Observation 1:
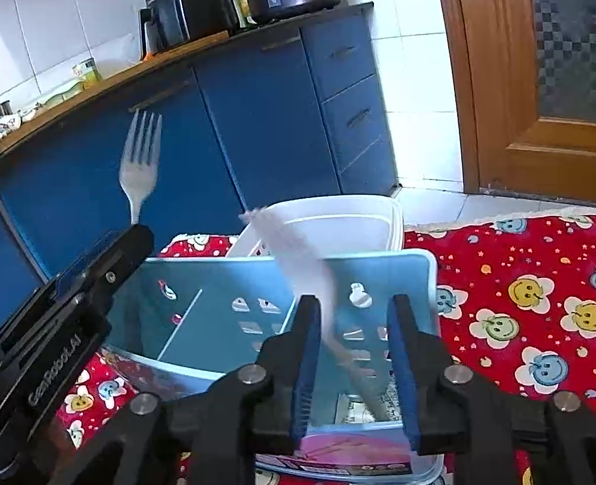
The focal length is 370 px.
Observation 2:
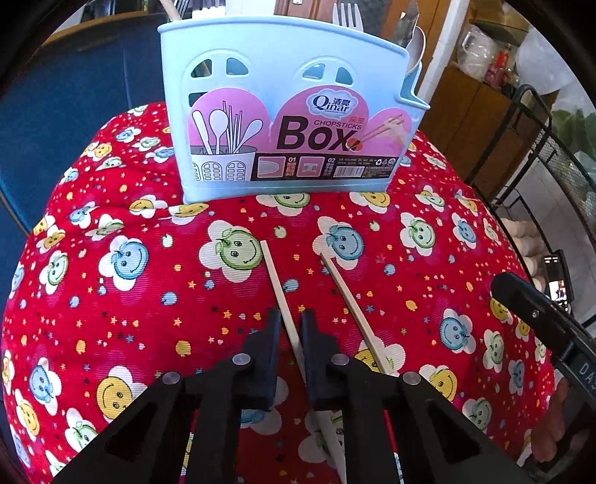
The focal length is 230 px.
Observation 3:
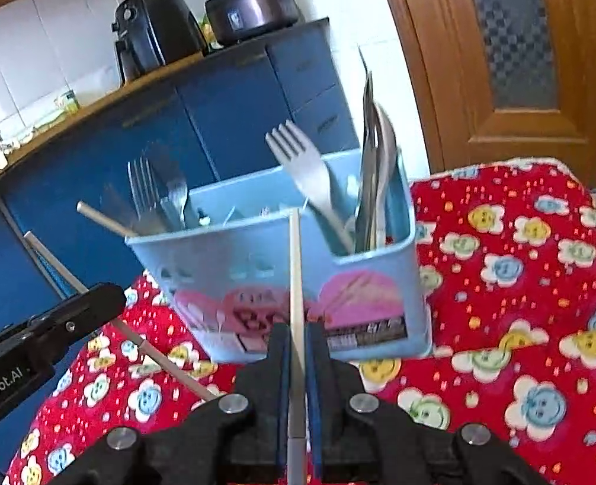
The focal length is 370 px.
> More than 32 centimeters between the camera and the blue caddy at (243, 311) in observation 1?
No
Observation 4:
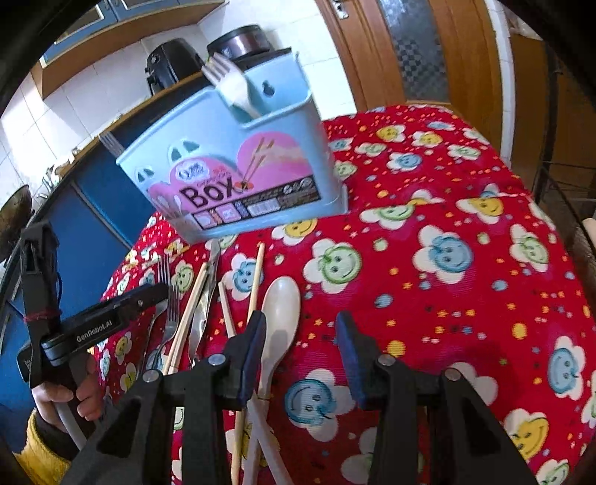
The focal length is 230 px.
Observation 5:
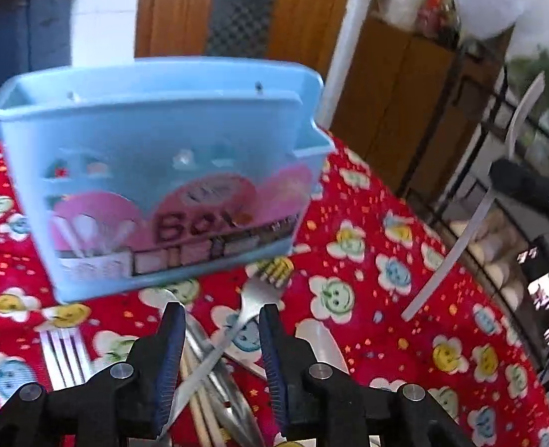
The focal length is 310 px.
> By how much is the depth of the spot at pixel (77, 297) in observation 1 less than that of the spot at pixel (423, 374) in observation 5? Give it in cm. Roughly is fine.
7 centimeters
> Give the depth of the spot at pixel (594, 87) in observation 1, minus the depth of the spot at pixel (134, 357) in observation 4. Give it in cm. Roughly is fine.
62 centimeters
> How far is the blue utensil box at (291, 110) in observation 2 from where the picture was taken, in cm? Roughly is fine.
11 centimeters
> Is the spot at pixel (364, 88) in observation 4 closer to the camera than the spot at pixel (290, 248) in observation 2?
No
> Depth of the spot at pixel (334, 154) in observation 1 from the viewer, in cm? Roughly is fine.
112 centimeters
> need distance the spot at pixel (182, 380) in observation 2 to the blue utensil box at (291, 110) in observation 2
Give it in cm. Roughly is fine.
14 centimeters
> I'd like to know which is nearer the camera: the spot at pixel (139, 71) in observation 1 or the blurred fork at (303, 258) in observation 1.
The blurred fork at (303, 258) in observation 1
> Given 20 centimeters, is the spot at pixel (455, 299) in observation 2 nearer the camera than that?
Yes
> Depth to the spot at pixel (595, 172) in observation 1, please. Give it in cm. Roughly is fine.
94 centimeters
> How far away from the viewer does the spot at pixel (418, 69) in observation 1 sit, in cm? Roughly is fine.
116 centimeters
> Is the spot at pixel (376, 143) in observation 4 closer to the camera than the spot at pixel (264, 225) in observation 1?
No
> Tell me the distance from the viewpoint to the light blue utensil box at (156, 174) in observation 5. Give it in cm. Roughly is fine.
14 centimeters
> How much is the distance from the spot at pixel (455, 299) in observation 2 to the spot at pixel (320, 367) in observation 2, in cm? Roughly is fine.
14 centimeters
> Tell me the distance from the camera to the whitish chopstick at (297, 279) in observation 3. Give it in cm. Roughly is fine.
14 centimeters
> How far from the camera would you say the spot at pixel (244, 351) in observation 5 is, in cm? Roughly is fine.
18 centimeters
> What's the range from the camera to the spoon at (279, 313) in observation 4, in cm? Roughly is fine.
14 centimeters
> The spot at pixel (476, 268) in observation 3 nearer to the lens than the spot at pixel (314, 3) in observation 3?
Yes
